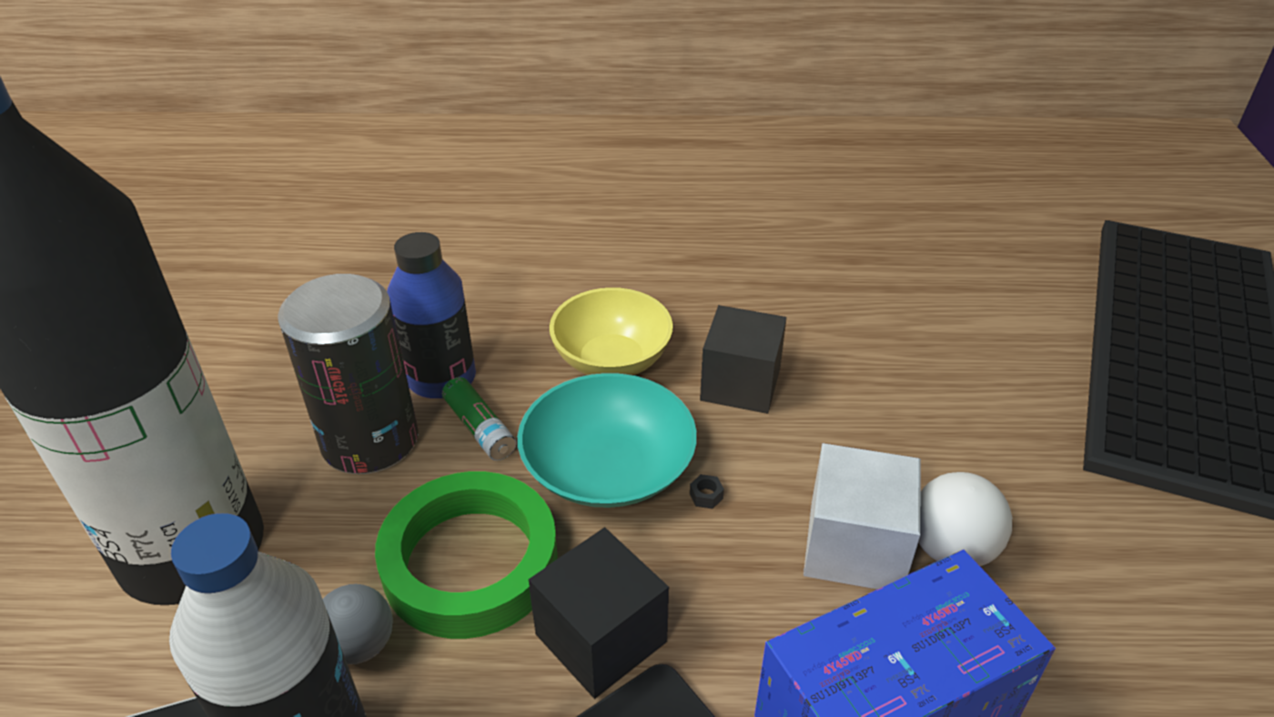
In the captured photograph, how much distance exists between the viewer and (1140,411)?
66.4cm

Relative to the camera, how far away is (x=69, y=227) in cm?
42.5

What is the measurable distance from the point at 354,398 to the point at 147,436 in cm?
12.9

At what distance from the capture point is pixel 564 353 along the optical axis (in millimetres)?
688

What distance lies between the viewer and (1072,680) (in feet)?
1.752

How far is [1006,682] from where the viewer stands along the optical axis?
46.5 cm

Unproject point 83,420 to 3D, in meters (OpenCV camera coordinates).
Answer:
(-0.267, 0.030, 0.470)

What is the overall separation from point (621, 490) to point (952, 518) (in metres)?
0.204

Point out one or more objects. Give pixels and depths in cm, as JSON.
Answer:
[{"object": "bottle", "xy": [254, 630], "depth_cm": 39.9}]

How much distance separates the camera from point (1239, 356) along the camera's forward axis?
707mm

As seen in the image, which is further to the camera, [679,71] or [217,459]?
[679,71]

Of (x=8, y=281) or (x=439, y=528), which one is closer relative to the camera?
(x=8, y=281)

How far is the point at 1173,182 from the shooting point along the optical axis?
915mm

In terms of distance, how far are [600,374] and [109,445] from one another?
0.306 m

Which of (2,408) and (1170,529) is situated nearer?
(1170,529)

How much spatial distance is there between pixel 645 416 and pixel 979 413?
0.236 metres

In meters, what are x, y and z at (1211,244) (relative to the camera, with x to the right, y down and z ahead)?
(0.481, -0.096, 0.816)

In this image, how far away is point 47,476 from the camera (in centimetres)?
64.7
